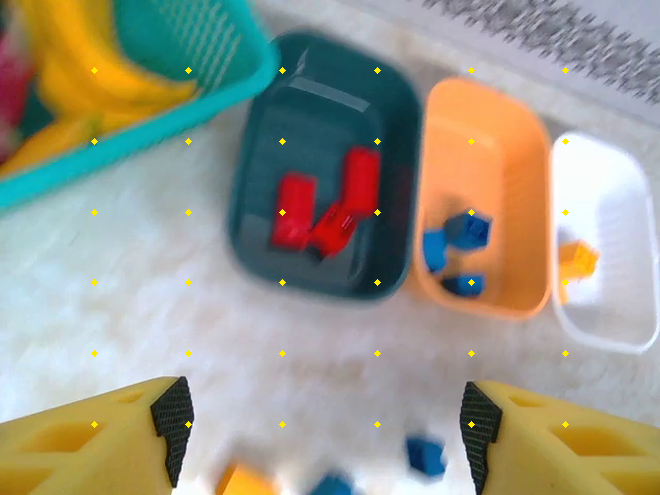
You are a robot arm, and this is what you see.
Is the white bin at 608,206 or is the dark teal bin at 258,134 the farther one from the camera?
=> The white bin, it's more distant.
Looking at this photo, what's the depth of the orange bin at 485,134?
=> The depth is 495 mm.
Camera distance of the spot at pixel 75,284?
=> Looks like 324 mm.
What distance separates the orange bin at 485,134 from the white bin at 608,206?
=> approx 201 mm
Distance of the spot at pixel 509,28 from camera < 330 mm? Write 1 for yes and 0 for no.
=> 0
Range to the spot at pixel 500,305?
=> Depth: 441 mm.
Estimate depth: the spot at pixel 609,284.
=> About 506 mm.
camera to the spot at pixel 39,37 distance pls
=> It's about 306 mm away.
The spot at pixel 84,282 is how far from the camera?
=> 327 mm or so.
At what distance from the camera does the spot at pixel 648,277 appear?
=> Somewhere near 475 mm.
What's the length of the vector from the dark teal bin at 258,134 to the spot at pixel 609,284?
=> Just about 466 mm.
